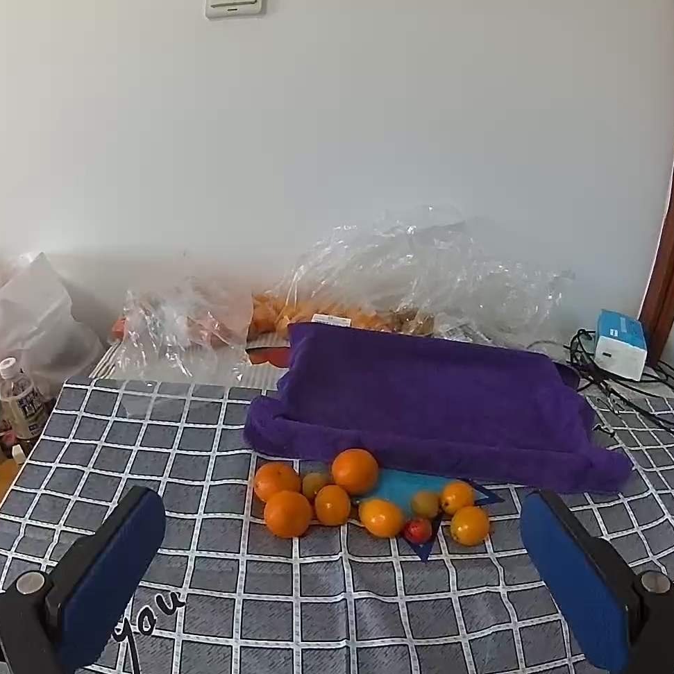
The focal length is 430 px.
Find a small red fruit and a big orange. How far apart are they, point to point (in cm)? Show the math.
Small red fruit: at (418, 530), depth ≈ 33.1 cm
Big orange: at (275, 477), depth ≈ 35.6 cm
Offset in the image plane ≈ 12.7 cm
Depth offset = 35.6 − 33.1 = 2.5 cm
Distance = √(offset in the image plane² + depth offset²) = √(12.7² + 2.5²) = 12.9 cm
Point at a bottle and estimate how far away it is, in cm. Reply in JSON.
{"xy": [28, 411], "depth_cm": 47.5}
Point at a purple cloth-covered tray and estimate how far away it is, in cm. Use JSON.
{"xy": [429, 405], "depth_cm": 49.4}
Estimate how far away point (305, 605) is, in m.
0.28
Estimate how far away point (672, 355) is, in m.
0.66
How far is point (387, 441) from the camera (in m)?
0.40
